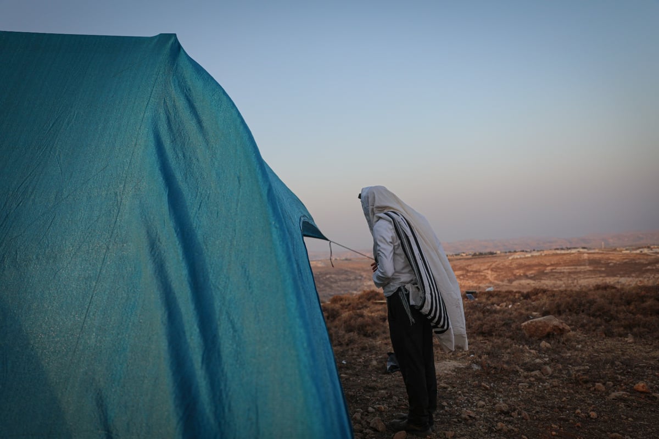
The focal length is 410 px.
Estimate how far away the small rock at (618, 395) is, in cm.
404.7
